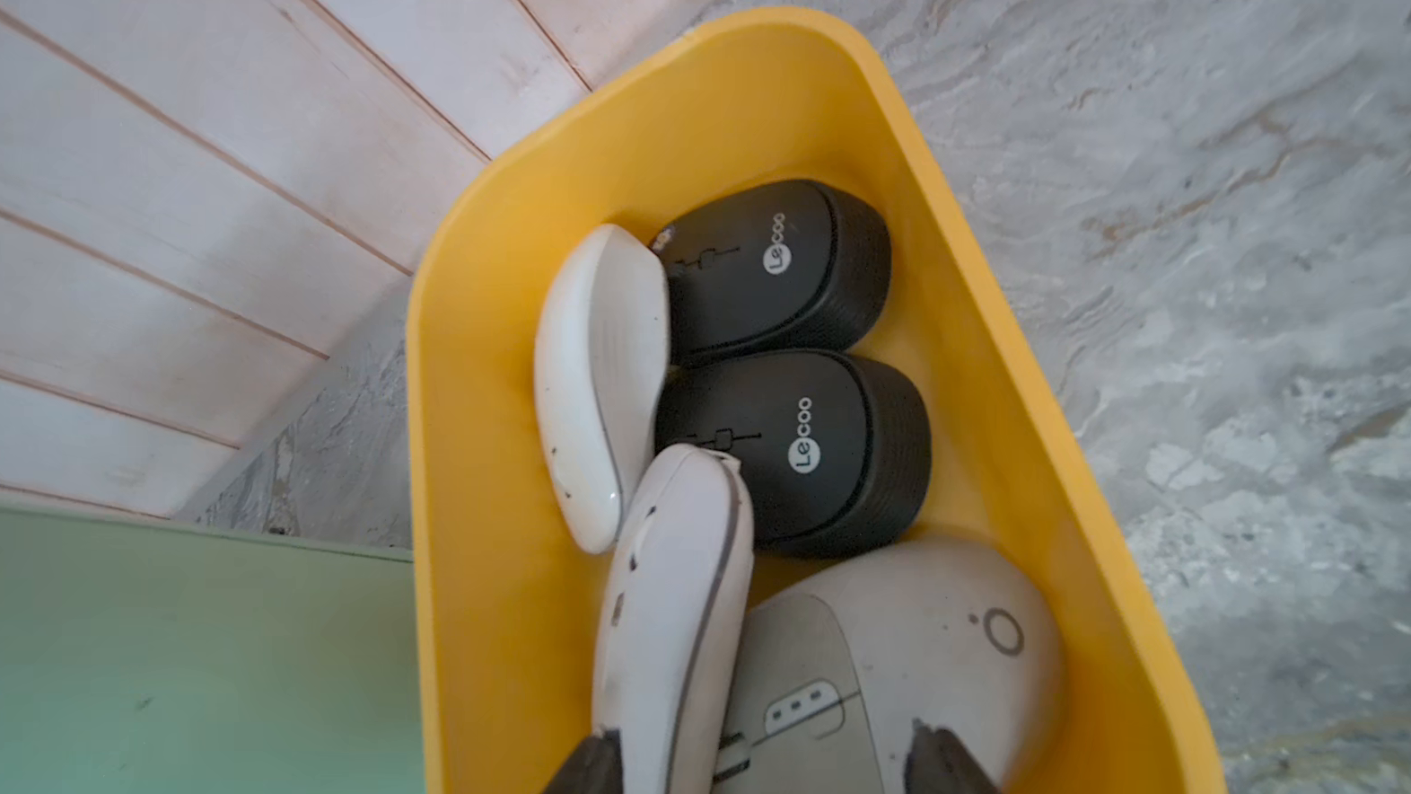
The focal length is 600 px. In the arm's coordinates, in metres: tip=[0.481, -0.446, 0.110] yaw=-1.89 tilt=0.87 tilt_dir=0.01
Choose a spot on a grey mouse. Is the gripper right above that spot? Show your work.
Grey mouse: at (927, 664)
Going straight down, the gripper lands at: (834, 722)
Error right in the picture ≈ 0.021 m
Error up in the picture ≈ 0.011 m
Picture right, in the arm's axes = (cos(yaw), sin(yaw)) = (cos(-1.89), sin(-1.89)) = (-0.314, -0.949)
Picture up, in the arm's axes = (-sin(yaw), cos(yaw)) = (0.949, -0.314)
Move = error right × picture right + error up × picture up = 0.021 × (-0.314, -0.949) + 0.011 × (0.949, -0.314) = (0.004, -0.023) m
New position = tip + move = (0.481, -0.446) + (0.004, -0.023) = (0.485, -0.469) m
Length of the move = √(0.004² + (-0.023)²) = 0.023 m
Lined up (within 0.02 m)? 0.023 ≥ 0.02, so no
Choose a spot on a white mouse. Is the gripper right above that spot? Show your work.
White mouse: at (675, 652)
Going straight down, the gripper lands at: (834, 722)
Error right in the picture ≈ -0.028 m
Error up in the picture ≈ 0.014 m
Picture right, in the arm's axes = (cos(yaw), sin(yaw)) = (cos(-1.89), sin(-1.89)) = (-0.314, -0.949)
Picture up, in the arm's axes = (-sin(yaw), cos(yaw)) = (0.949, -0.314)
Move = error right × picture right + error up × picture up = -0.028 × (-0.314, -0.949) + 0.014 × (0.949, -0.314) = (0.022, 0.022) m
New position = tip + move = (0.481, -0.446) + (0.022, 0.022) = (0.503, -0.424) m
Length of the move = √(0.022² + 0.022²) = 0.031 m
Lined up (within 0.02 m)? 0.031 ≥ 0.02, so no
